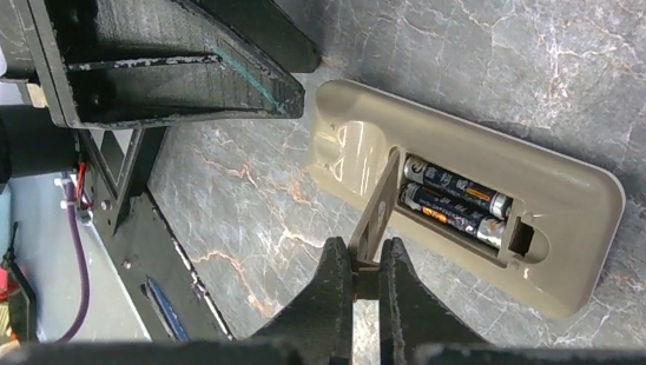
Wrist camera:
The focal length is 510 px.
Tell me which of the surface at column 593, row 206 and the surface at column 229, row 95 sits nearer to the lens. Use a full sentence.
In the depth comparison of the surface at column 593, row 206 and the surface at column 229, row 95, the closer one is the surface at column 593, row 206.
camera to the surface at column 93, row 233 distance pls
Use a full sentence.
The surface at column 93, row 233 is at a depth of 51.8 cm.
Depth to the surface at column 369, row 103, please. Use a full sentence.
Looking through the camera, the surface at column 369, row 103 is about 19.5 cm away.
The surface at column 132, row 92 — depth? Use a full sentence.
The depth of the surface at column 132, row 92 is 19.9 cm.
What's the distance to the surface at column 242, row 7 from the camera position? Use a full sentence.
The camera depth at the surface at column 242, row 7 is 22.5 cm.
depth of the surface at column 520, row 276
Use a full sentence.
The surface at column 520, row 276 is at a depth of 15.6 cm.
How long would a straight line from the surface at column 132, row 92 to the surface at column 229, row 95 be? Use a full sentence.
From the surface at column 132, row 92 to the surface at column 229, row 95 it is 3.6 cm.
